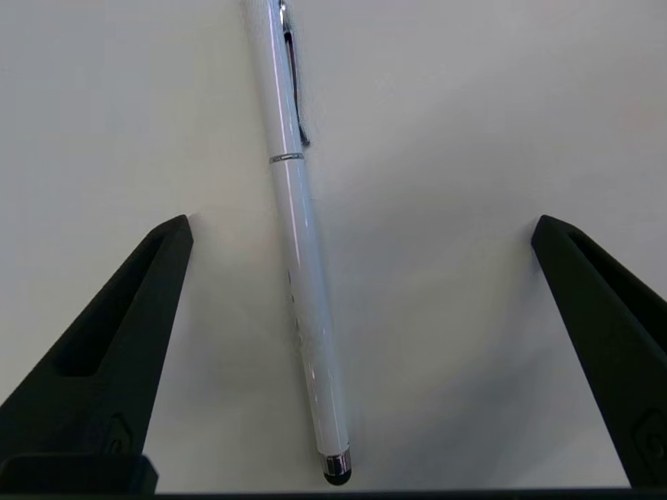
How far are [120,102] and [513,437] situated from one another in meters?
0.154

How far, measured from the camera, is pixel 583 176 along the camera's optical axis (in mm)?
127

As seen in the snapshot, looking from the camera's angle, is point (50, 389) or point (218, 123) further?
point (218, 123)

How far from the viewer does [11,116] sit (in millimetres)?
125

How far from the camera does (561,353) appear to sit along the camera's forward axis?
0.441ft

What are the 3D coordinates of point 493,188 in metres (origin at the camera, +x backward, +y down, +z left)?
(-0.127, -0.017, -0.045)

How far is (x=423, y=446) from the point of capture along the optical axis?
138 millimetres

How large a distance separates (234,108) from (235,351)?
71 mm

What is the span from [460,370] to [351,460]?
0.145ft

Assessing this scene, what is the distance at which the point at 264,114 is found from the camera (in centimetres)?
12.3

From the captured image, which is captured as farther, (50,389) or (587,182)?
(587,182)

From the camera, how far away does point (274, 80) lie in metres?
0.120

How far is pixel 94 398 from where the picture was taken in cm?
6.9

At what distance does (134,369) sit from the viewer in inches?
3.26

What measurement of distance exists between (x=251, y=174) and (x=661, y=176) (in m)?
0.117

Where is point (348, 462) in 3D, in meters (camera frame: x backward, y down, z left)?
(-0.138, 0.066, -0.005)

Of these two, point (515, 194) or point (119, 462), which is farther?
point (515, 194)

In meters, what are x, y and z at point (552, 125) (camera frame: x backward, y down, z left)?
(-0.125, -0.035, -0.061)

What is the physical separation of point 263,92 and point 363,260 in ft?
0.178

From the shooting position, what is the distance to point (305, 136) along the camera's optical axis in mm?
125
